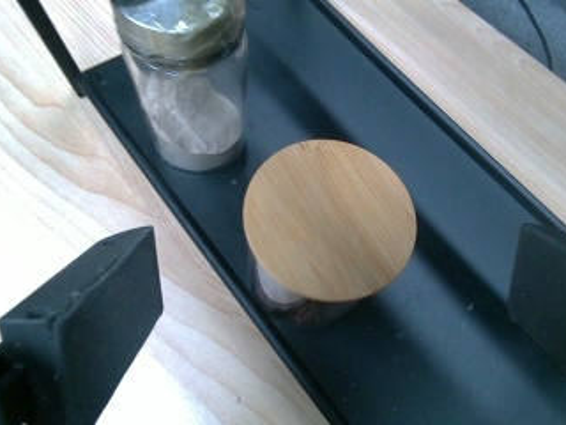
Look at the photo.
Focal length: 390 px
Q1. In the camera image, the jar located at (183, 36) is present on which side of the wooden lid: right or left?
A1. left

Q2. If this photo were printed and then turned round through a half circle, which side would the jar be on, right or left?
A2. right

